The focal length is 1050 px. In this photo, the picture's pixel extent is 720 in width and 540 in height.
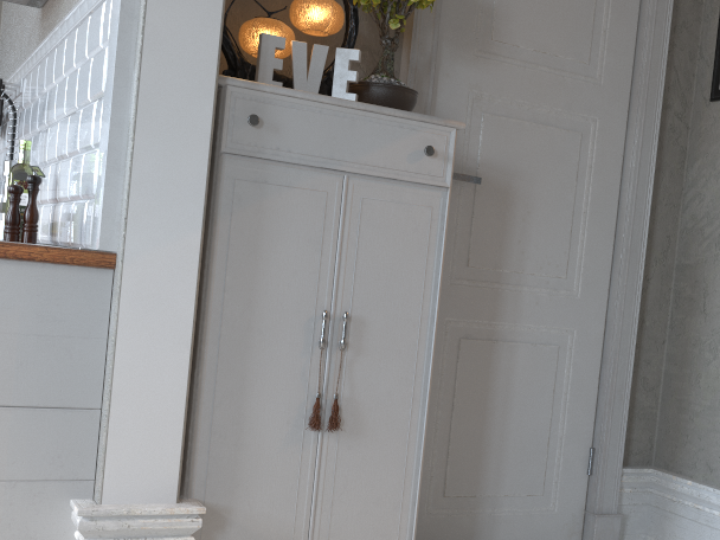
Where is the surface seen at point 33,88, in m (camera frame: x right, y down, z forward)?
(-1.10, -0.61, 3.76)

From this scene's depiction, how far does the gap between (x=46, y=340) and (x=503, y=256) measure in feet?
4.83

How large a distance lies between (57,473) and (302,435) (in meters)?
0.58

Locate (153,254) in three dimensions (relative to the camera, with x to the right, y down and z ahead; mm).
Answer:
(-461, -34, 2443)

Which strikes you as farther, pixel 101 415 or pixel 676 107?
pixel 676 107

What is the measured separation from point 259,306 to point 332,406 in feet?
1.04

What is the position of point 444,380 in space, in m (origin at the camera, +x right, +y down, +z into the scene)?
(0.26, 0.34, 3.25)

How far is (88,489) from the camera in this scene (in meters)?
2.45

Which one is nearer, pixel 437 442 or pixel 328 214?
pixel 328 214

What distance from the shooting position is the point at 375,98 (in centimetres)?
282

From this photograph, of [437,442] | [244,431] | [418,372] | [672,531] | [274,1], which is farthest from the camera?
[672,531]

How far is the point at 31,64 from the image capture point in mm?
3886

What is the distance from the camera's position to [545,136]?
3360 millimetres

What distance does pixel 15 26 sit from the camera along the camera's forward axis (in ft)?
16.1

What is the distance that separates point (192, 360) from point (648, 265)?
173cm

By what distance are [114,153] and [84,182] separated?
0.24 metres

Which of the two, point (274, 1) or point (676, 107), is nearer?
point (274, 1)

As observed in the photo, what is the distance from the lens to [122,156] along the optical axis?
8.06 ft

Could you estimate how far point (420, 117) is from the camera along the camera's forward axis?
2729 millimetres

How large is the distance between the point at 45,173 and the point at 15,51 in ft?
5.73

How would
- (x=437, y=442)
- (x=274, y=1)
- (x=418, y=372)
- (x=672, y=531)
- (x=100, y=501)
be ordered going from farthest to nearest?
1. (x=672, y=531)
2. (x=437, y=442)
3. (x=274, y=1)
4. (x=418, y=372)
5. (x=100, y=501)

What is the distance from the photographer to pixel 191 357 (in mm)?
2485

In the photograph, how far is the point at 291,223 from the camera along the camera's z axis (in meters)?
2.62
